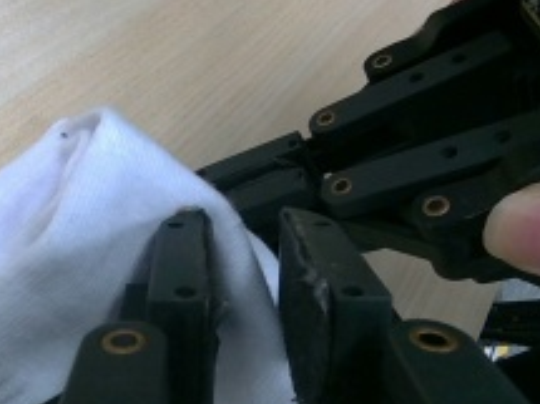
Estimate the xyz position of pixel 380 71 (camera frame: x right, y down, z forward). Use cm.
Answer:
(2.9, -3.5, 15.1)

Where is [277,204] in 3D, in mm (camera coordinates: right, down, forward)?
(1, 1, 135)

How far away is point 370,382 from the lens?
74 millimetres

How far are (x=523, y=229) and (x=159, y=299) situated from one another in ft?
0.214

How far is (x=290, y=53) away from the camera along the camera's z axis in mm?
211

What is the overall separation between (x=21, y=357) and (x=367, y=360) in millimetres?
58

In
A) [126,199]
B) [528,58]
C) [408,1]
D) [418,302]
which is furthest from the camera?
[408,1]

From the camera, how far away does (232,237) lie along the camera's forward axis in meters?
0.101

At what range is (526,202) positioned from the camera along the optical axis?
0.102m

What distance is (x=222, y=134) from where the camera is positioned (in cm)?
18.1

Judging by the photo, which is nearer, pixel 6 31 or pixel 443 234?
pixel 443 234

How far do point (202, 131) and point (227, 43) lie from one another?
0.036 meters

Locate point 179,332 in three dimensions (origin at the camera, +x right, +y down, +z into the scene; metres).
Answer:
(-0.012, 0.018, 0.072)

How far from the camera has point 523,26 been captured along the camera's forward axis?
0.137 meters

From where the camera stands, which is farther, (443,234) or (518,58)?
(518,58)

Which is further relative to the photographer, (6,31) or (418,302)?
(418,302)

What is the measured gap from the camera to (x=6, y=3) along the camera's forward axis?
14.0 centimetres

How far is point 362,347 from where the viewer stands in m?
0.073

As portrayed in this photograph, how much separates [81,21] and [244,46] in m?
0.062

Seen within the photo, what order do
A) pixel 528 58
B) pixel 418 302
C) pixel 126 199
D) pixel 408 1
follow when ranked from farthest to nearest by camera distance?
pixel 408 1, pixel 418 302, pixel 528 58, pixel 126 199

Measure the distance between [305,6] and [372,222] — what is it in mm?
127

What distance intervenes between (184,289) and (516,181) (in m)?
0.067

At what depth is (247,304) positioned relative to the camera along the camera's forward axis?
9.4cm
